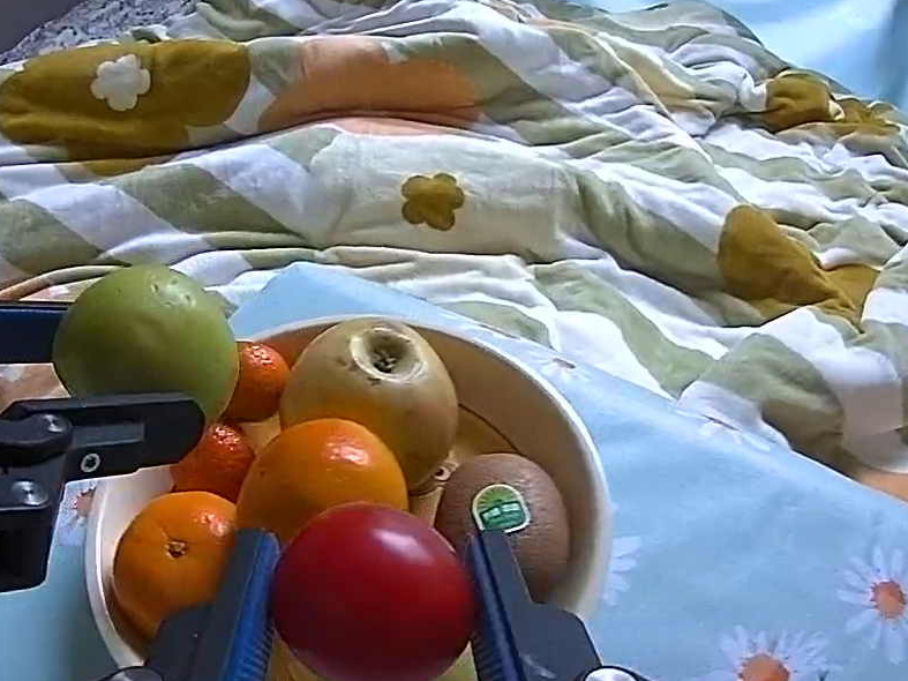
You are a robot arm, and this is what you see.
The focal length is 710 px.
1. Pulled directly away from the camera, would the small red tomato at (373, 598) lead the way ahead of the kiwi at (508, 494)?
No
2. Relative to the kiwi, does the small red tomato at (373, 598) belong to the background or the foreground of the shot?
The foreground
